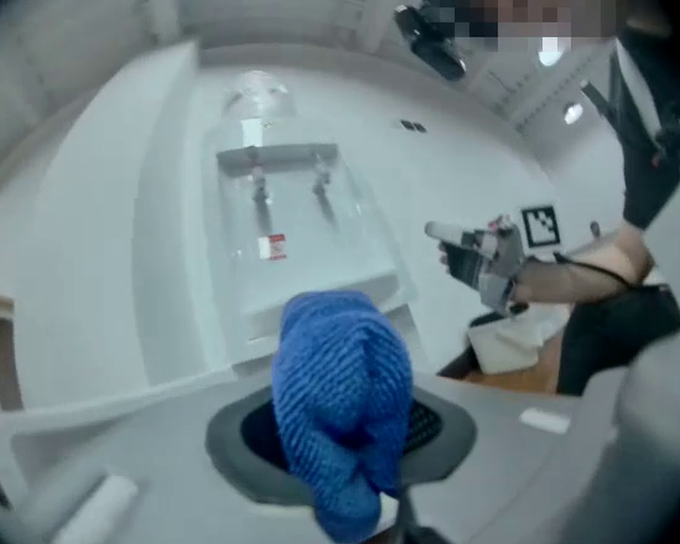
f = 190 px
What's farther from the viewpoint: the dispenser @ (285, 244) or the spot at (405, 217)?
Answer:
The spot at (405, 217).
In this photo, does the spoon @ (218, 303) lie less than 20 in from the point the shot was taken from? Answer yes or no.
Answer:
No spoon visible.
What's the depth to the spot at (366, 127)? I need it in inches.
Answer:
35.2 in.
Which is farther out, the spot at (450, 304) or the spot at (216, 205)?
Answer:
The spot at (450, 304).
